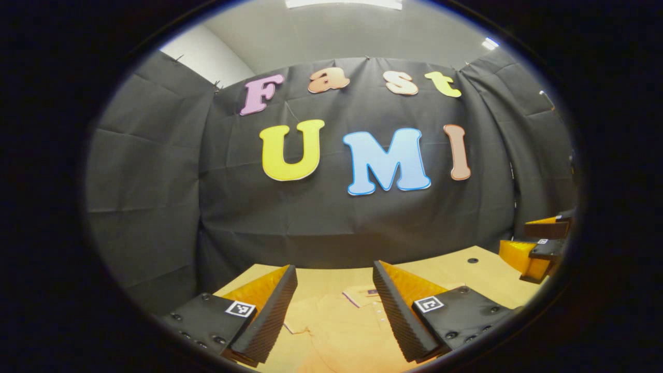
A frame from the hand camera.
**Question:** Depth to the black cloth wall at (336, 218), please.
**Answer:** around 83.6 centimeters

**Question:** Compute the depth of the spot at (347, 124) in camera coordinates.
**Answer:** around 93.6 centimeters

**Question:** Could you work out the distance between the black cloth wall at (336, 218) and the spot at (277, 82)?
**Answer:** around 136.8 centimeters

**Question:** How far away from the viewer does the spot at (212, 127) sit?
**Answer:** around 109.1 centimeters

